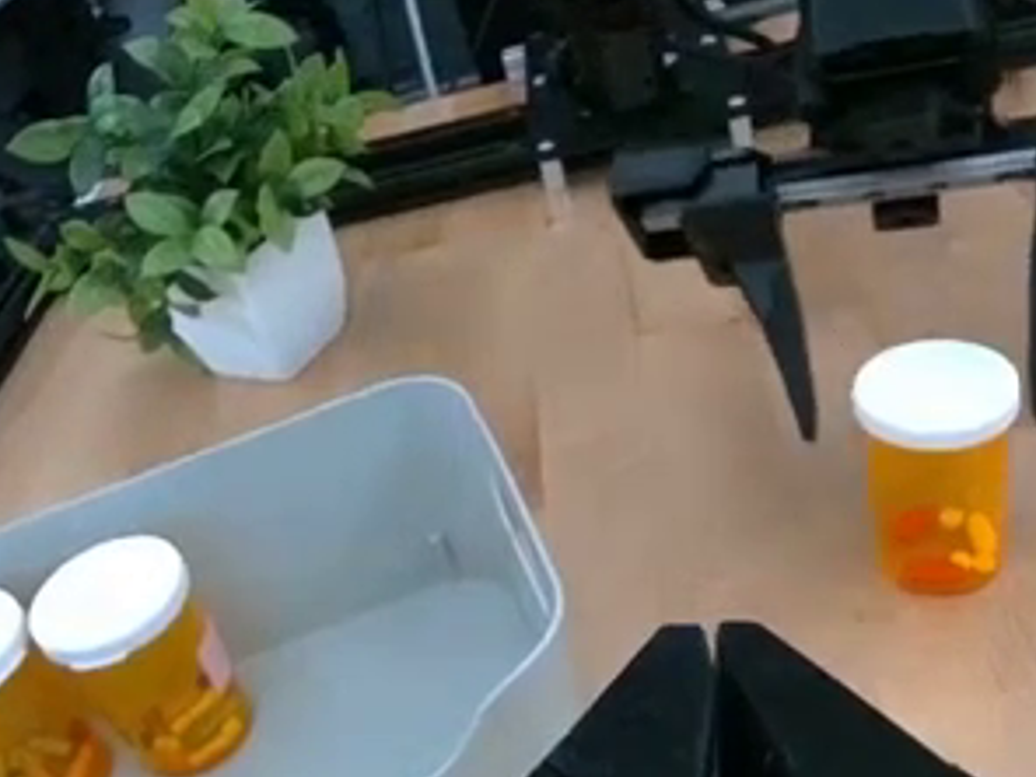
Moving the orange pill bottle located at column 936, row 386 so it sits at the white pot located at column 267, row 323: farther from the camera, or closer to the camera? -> Farther.
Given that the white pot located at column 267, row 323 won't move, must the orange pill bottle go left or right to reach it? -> Left.
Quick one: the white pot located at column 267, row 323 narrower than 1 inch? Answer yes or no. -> No.
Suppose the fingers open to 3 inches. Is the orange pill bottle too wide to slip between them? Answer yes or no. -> No.
